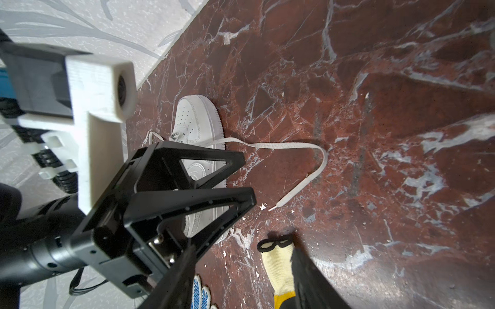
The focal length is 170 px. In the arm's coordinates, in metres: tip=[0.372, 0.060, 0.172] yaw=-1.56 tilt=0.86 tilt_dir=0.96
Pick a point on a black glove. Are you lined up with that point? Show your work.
Black glove: pixel (279, 264)
Going straight down, the gripper lands at: (331, 198)
Gap right in the picture ≈ -0.067 m
Gap up in the picture ≈ -0.099 m
Picture right, in the arm's axes = (cos(yaw), sin(yaw)) = (cos(-1.56), sin(-1.56)) = (0.011, -1.000)
Picture up, in the arm's axes = (-sin(yaw), cos(yaw)) = (1.000, 0.011)
Move = gap right · picture right + gap up · picture up = -0.067 · (0.011, -1.000) + (-0.099) · (1.000, 0.011) = (-0.100, 0.066) m
Target = tip + move = (0.372, 0.060) + (-0.100, 0.066) = (0.272, 0.126) m
Distance to move = √((-0.100)² + 0.066²) = 0.120 m
Lined up (within 0.02 m)? 0.120 ≥ 0.02, so no
